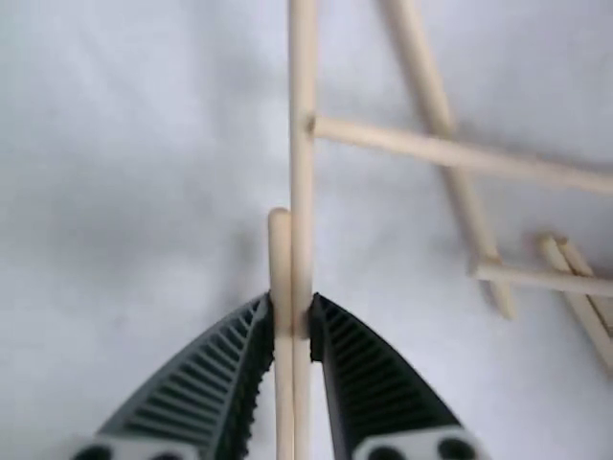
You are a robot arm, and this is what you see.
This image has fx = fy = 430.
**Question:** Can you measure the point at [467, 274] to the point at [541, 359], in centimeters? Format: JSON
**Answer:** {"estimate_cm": 5.4}

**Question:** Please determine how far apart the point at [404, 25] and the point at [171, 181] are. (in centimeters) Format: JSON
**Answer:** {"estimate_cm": 7.8}

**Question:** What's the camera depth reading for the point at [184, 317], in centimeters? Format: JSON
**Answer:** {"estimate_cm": 15.7}

